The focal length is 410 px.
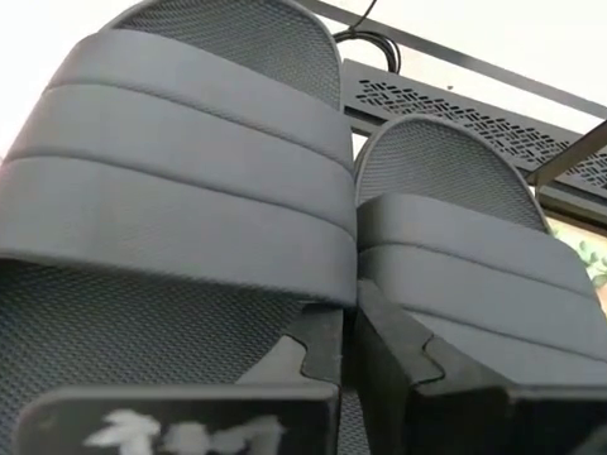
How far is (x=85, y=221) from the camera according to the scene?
0.294 ft

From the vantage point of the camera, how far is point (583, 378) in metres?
0.124

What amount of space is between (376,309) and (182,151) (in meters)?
0.061

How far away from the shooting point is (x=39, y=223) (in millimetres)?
87

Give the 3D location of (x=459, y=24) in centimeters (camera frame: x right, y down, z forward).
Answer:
(60.0, -78.0, 156.2)

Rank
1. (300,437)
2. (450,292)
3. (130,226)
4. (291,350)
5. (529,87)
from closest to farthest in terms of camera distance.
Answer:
(300,437) → (291,350) → (130,226) → (450,292) → (529,87)

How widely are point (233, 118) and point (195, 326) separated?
0.060 meters

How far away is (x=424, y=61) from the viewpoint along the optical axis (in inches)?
57.23

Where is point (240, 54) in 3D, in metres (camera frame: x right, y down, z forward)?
(-0.022, -0.061, 0.144)

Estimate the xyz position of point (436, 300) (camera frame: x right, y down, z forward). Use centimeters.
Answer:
(3.8, 2.1, 11.7)

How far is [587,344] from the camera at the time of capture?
5.12 inches

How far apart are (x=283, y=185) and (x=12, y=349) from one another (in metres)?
0.082

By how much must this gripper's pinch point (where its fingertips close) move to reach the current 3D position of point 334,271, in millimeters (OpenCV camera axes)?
(-3, -8, -3)

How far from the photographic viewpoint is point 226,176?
10.5 cm

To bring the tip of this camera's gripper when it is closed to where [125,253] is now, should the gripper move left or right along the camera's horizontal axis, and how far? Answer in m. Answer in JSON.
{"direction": "left", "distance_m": 0.050}

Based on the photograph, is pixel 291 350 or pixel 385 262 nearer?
pixel 291 350

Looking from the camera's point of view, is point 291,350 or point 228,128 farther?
point 228,128

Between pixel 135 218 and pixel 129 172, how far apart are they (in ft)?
0.038

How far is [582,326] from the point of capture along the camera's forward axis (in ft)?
0.434

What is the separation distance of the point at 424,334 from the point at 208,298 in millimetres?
67

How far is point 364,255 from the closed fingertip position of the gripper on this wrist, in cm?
2.1

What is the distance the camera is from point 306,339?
0.071 metres

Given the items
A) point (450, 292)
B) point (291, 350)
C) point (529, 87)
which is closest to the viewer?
point (291, 350)

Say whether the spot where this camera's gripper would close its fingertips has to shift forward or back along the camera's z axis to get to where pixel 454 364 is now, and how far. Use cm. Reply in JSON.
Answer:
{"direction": "back", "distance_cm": 4.7}

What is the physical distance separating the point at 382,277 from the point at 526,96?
1.665 meters

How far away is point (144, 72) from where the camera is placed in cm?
10.7

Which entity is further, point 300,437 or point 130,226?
point 130,226
